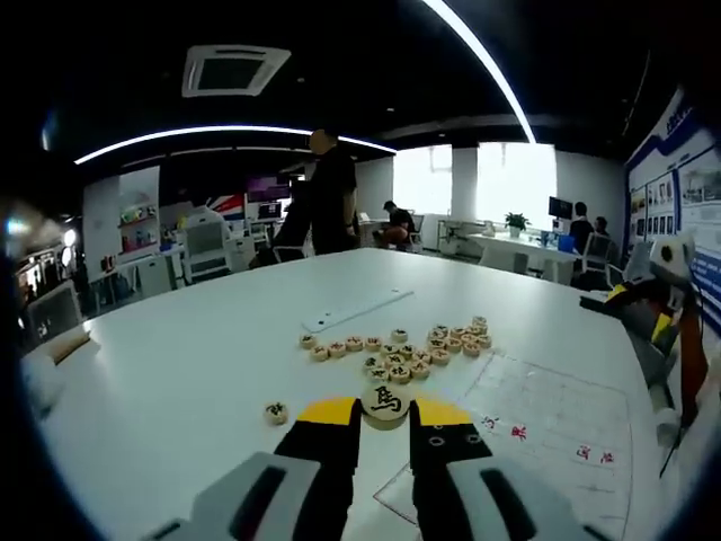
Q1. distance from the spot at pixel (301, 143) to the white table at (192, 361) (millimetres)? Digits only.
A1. 5725

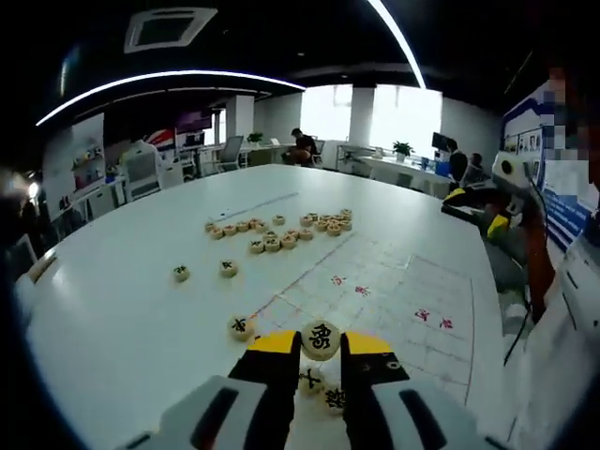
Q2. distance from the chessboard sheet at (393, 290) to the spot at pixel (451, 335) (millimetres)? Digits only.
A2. 104

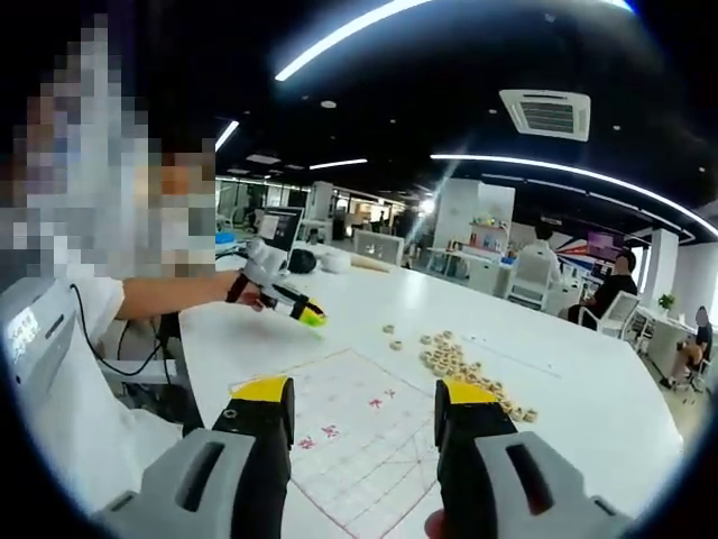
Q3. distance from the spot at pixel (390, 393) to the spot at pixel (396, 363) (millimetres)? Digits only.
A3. 93

